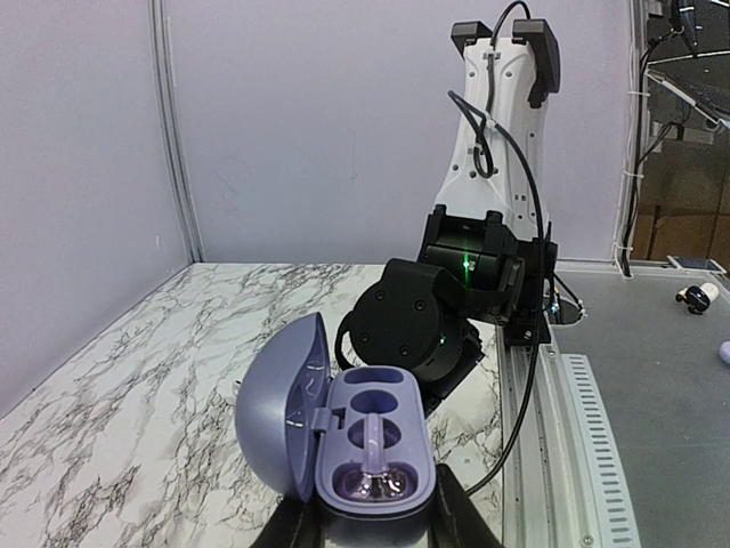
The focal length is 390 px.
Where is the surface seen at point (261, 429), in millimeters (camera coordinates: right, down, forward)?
(-21, 29, 69)

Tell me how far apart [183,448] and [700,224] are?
121.91 inches

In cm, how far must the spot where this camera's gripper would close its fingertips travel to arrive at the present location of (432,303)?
13.3

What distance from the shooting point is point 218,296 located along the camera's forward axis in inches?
28.23

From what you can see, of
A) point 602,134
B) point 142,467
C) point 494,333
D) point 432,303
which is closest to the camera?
point 432,303

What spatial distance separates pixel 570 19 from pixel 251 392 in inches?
31.15

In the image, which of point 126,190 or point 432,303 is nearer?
point 432,303

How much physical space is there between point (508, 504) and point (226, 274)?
717mm

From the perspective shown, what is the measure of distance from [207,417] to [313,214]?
52.5 cm

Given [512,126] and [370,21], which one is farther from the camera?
[370,21]

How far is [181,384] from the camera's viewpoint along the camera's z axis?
48.0 centimetres

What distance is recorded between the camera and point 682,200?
200.2 centimetres

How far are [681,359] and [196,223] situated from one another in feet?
3.481

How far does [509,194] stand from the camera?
0.954 ft

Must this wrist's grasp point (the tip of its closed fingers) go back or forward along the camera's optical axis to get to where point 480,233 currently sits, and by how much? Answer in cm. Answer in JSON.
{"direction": "forward", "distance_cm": 19.7}

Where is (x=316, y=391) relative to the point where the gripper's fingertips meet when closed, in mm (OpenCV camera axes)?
(-16, -24, 7)

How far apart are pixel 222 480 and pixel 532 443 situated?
1.052 ft

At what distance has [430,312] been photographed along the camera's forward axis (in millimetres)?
214

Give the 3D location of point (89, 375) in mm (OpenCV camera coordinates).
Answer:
(-458, 151, 497)

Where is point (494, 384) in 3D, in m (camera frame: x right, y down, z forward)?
(0.148, 0.123, 0.437)

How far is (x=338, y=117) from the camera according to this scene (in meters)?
0.731

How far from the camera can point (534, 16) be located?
0.553 m

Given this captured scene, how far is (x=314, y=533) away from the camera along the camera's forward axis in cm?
6.8

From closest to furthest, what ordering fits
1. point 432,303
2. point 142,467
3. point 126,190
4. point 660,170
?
1. point 432,303
2. point 142,467
3. point 126,190
4. point 660,170

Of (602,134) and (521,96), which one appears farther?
(602,134)

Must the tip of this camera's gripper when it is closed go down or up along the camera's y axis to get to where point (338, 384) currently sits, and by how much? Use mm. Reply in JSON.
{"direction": "up", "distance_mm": 23}

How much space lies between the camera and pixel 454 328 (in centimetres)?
23.4
